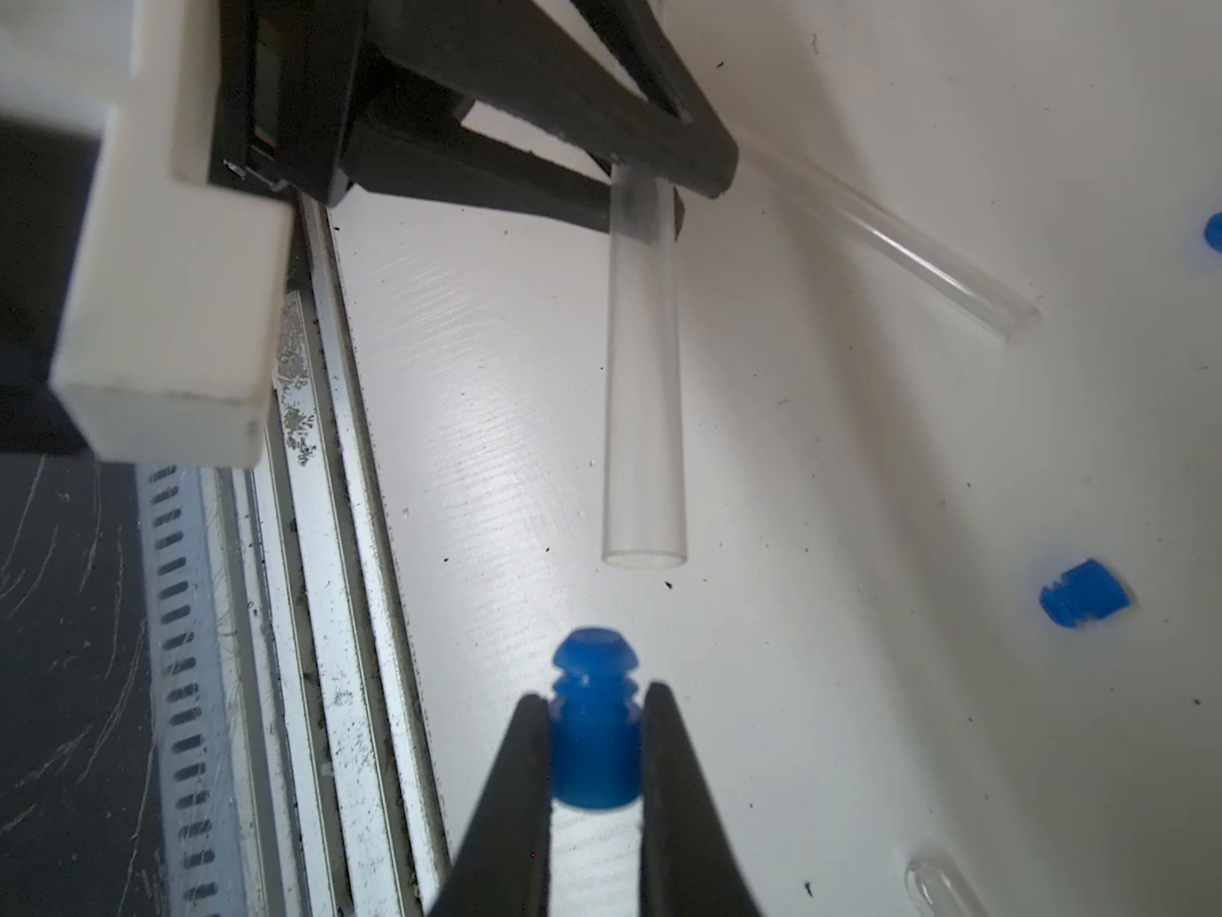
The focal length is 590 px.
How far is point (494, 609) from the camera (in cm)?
25.2
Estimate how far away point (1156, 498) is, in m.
0.21
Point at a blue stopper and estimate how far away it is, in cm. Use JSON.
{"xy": [591, 711], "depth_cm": 8.6}
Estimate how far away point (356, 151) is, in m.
0.13
